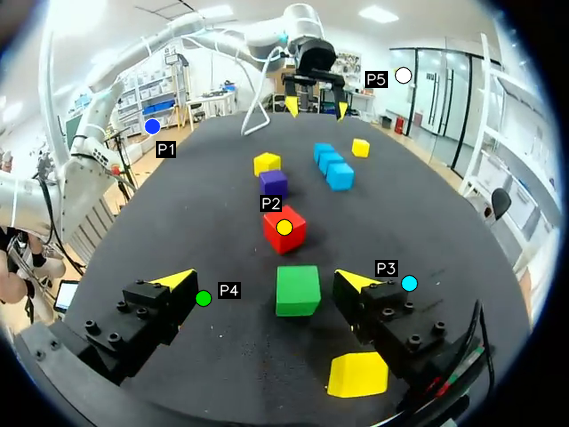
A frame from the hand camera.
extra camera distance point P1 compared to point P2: 138.6 inches
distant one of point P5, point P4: Point P5
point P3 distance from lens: 5.4 inches
